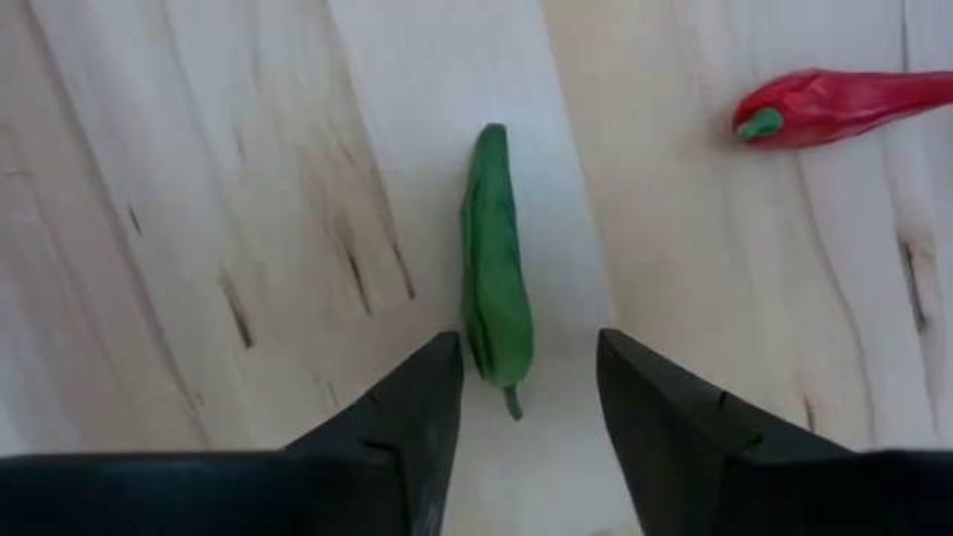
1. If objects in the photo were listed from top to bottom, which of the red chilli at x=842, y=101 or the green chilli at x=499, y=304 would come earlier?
the red chilli
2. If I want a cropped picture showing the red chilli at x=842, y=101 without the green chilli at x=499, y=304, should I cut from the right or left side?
left
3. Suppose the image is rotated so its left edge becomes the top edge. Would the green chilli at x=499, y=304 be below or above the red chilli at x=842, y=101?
above
